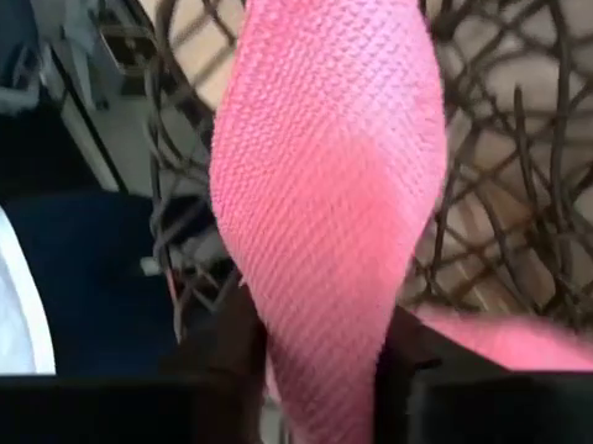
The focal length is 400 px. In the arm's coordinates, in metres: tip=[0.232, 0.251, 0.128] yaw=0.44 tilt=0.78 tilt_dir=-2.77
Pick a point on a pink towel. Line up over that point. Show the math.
Pink towel: at (325, 333)
Going straight down, the gripper lands at: (469, 206)
Gap right in the picture ≈ 0.022 m (measured parallel to the ground, though from here the point appears left of the landing spot)
Gap up in the picture ≈ 0.006 m (measured parallel to the ground, though from here the point appears below the landing spot)
Picture right, in the arm's axes = (cos(yaw), sin(yaw)) = (cos(0.44), sin(0.44)) = (0.905, 0.426)
Picture up, in the arm's axes = (-sin(yaw), cos(yaw)) = (-0.426, 0.905)
Move = gap right · picture right + gap up · picture up = 0.022 · (0.905, 0.426) + 0.006 · (-0.426, 0.905) = (0.017, 0.015) m
Goal = tip + move = (0.232, 0.251) + (0.017, 0.015) = (0.249, 0.266) m
Length of the move = √(0.017² + 0.015²) = 0.023 m
Lined up to begin with (within 0.02 m)? 0.023 ≥ 0.02, so no
